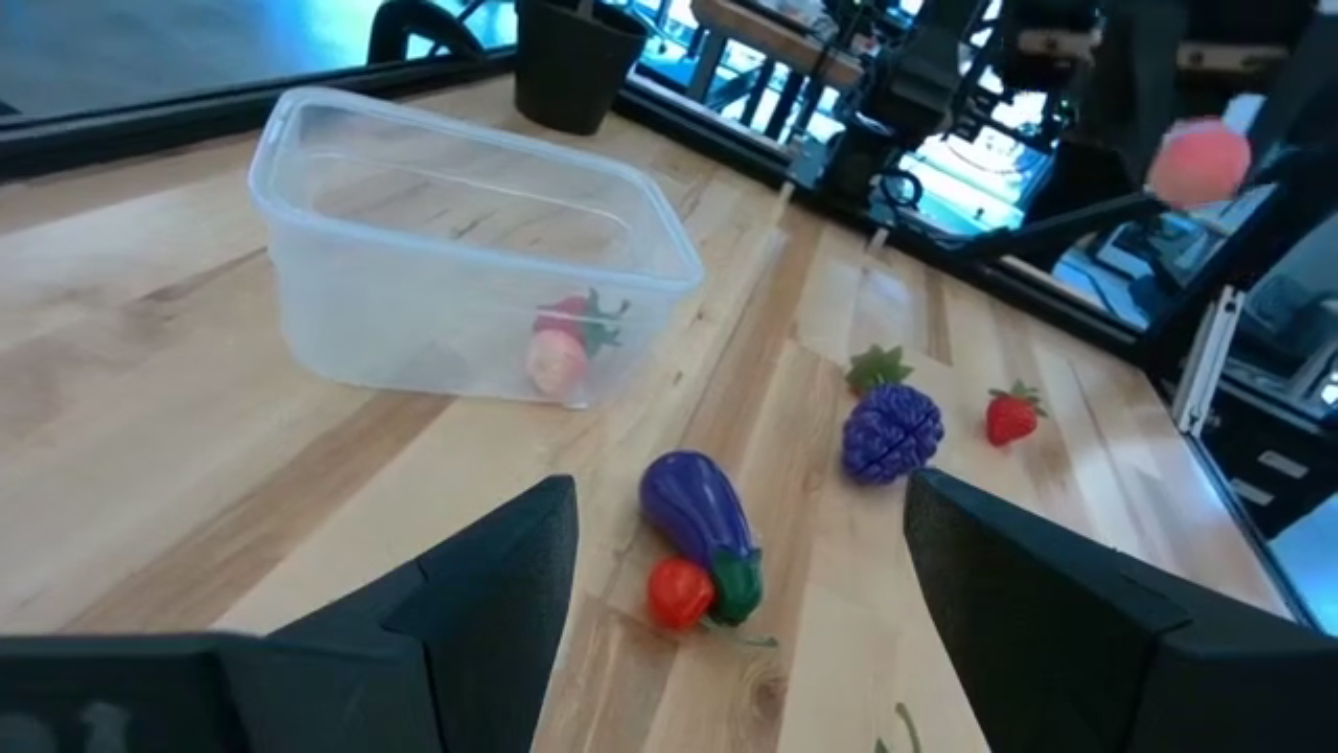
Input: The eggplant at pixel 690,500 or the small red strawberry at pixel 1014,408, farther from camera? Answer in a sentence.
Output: The small red strawberry sits farther back.
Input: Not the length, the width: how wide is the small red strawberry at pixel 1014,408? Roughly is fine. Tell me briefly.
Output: Around 4 centimetres across.
